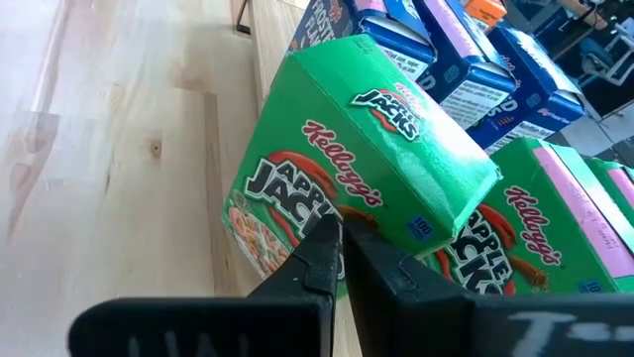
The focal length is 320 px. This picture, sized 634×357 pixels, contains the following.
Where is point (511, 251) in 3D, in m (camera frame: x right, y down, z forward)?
(0.084, 0.032, 0.138)

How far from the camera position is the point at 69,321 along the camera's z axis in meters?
0.17

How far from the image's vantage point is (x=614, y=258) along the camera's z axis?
0.11m

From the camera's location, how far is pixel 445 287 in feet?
0.20

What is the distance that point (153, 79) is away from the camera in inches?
10.64

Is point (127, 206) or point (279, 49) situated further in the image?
point (279, 49)

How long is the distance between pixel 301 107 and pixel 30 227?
0.18m

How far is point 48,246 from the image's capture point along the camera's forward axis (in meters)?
0.18

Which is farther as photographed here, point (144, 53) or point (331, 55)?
point (144, 53)

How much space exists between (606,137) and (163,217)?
4353mm

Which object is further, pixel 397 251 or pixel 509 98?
pixel 509 98

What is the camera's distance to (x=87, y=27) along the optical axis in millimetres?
269

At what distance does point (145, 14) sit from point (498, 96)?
12.42 inches

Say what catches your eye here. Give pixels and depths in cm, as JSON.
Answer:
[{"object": "tilted green cardboard cereal box", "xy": [357, 199], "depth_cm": 10.2}]

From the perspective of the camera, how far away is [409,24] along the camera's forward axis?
13.6 cm

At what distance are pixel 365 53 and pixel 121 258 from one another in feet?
0.59

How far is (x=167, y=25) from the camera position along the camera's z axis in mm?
313

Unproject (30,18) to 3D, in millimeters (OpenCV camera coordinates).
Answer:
(-222, -123, 249)
